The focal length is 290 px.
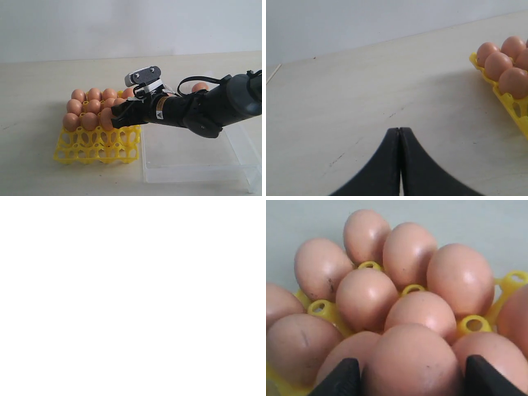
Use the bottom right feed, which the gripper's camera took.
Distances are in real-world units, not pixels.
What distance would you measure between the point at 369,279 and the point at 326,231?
0.202m

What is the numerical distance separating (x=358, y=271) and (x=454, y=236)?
0.481 ft

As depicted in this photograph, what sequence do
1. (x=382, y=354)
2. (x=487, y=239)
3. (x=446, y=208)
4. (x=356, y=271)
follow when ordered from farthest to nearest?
1. (x=446, y=208)
2. (x=487, y=239)
3. (x=356, y=271)
4. (x=382, y=354)

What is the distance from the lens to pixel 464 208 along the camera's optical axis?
1.067 feet

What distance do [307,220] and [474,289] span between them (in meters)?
0.282

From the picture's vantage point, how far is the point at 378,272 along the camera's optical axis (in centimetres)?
18.9

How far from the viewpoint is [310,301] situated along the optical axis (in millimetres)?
227

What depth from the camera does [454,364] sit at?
11.0cm

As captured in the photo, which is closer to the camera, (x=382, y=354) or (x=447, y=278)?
(x=382, y=354)

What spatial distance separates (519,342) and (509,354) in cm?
3.0

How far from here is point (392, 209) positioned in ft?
1.169

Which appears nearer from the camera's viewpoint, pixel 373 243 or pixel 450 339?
pixel 450 339

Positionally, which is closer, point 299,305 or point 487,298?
point 487,298

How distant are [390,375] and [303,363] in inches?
3.03

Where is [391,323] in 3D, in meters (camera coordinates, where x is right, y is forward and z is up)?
(-0.003, 0.158, -0.014)

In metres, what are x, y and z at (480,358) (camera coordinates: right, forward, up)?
(0.032, 0.111, -0.023)

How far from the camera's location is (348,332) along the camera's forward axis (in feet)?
0.629

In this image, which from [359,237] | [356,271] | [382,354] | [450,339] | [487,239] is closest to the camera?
[382,354]

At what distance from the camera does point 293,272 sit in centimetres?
32.1

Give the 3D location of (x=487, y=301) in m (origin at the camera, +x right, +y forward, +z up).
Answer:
(0.056, 0.179, -0.002)

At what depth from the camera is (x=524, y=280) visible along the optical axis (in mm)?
186

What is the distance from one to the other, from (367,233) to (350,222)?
18 mm

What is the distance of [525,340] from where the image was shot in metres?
0.150
